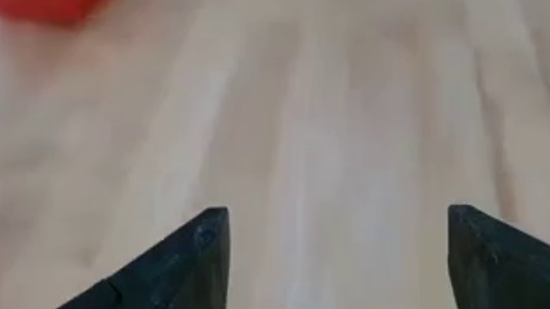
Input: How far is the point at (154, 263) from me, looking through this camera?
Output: 82 millimetres.
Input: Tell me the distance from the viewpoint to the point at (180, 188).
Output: 364 millimetres.
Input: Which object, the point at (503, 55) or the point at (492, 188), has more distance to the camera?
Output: The point at (503, 55).
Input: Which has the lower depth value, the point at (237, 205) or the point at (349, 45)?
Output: The point at (237, 205).
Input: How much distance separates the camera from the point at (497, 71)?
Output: 428 millimetres.
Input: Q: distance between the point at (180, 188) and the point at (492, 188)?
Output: 195 millimetres.
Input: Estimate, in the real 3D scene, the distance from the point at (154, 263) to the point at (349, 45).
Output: 397 millimetres.
